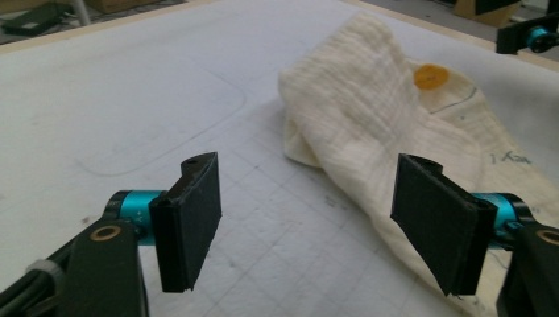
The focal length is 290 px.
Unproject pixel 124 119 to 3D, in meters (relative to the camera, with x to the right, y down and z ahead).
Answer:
(-0.126, -0.032, 0.231)

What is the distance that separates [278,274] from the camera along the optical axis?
15.3cm

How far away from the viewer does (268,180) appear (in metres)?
0.199

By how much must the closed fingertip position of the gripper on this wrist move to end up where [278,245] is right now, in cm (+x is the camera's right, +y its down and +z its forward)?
(-1.0, 4.2, 5.1)

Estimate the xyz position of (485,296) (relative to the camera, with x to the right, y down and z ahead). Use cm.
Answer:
(10.2, 6.9, 14.1)

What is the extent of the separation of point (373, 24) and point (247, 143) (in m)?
0.134

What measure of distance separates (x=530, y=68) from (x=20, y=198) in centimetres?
53.8

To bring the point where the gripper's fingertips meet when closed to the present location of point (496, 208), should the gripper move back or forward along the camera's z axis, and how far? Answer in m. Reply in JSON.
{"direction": "back", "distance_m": 0.046}

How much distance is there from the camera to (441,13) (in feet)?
8.406

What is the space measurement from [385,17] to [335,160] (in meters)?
0.377

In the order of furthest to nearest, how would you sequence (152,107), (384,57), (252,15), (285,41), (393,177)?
(252,15), (285,41), (152,107), (384,57), (393,177)

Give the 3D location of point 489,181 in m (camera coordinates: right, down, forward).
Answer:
(0.160, 0.017, 0.216)

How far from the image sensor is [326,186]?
19.9 centimetres

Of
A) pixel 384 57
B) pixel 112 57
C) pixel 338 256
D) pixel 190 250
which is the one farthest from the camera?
pixel 112 57

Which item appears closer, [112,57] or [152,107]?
[152,107]

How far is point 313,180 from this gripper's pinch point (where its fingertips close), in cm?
9.0

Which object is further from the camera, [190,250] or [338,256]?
[338,256]

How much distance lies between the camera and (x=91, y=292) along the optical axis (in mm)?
49

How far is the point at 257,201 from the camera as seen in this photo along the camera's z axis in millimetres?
185

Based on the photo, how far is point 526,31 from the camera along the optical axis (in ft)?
0.797

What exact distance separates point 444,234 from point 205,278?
0.386ft

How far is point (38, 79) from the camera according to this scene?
0.259 metres

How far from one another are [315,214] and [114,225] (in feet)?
0.430

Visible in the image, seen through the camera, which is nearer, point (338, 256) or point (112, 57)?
point (338, 256)

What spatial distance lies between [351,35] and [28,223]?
243mm

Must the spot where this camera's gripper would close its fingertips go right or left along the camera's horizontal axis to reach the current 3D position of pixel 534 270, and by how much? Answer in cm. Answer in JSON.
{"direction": "right", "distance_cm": 4.3}

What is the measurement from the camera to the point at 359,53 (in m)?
0.210
